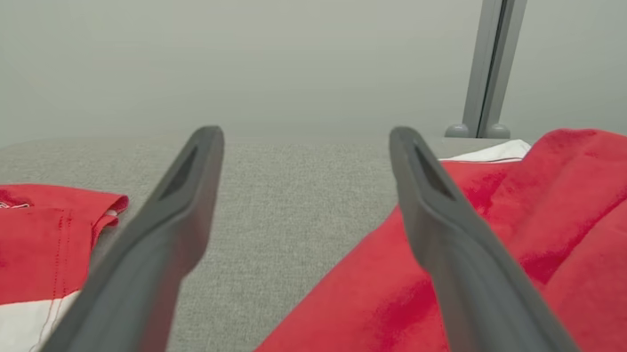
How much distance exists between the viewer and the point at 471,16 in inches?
25.15

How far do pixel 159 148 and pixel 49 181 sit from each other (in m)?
0.100

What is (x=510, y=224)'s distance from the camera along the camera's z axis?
0.276m

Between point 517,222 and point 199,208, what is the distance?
0.239 metres

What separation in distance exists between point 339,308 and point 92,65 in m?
0.677

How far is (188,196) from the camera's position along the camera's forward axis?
83 mm

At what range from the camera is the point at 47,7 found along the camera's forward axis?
658mm

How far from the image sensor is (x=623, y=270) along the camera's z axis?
0.207 metres

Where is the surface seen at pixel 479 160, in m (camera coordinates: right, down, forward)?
(0.137, -0.013, 0.358)

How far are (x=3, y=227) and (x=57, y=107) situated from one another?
55.5 centimetres

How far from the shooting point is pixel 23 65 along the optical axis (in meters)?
0.716

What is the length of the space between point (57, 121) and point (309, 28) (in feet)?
1.597

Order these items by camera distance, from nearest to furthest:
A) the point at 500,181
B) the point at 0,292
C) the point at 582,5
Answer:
the point at 0,292
the point at 500,181
the point at 582,5

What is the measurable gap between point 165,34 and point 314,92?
0.257 meters

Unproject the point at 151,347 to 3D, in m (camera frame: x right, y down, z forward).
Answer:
(-0.024, 0.025, 0.069)

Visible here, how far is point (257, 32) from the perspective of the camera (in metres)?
0.667

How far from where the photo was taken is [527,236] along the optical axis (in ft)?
0.797

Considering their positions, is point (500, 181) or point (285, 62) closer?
point (500, 181)

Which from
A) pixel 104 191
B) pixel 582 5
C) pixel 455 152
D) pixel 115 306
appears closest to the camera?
pixel 115 306

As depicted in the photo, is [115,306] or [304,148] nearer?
[115,306]

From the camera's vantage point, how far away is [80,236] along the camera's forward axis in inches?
11.28

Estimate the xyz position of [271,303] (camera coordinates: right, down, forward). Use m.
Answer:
(-0.024, 0.073, 0.264)

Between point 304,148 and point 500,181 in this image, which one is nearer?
point 500,181
